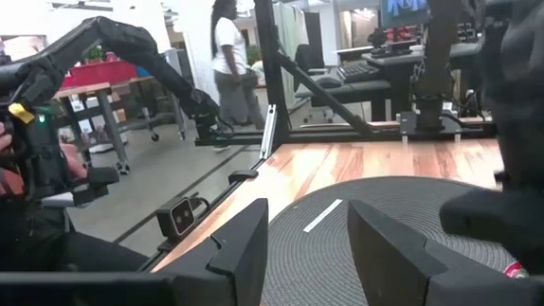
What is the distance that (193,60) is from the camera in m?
4.820

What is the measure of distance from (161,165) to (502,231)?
139.75 inches

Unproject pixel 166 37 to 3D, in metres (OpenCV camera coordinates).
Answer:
(-1.589, -1.740, 4.703)

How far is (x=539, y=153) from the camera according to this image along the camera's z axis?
0.213 metres

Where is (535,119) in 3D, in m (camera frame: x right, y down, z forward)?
(0.186, -0.023, 0.210)

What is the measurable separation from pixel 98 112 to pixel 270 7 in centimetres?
364.1

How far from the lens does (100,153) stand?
4186 millimetres

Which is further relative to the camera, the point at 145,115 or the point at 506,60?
the point at 145,115

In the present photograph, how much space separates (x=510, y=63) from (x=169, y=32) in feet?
17.009

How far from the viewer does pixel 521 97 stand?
0.214 metres

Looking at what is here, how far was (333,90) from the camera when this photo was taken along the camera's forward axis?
1254 millimetres

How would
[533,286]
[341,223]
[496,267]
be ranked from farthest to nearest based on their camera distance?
[341,223] → [496,267] → [533,286]

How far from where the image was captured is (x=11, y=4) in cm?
375.3

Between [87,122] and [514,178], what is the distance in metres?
4.244

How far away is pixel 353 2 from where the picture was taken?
3801mm

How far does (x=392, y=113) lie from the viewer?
4.134ft

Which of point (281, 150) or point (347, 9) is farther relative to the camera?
point (347, 9)

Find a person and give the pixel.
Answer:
(229, 55)
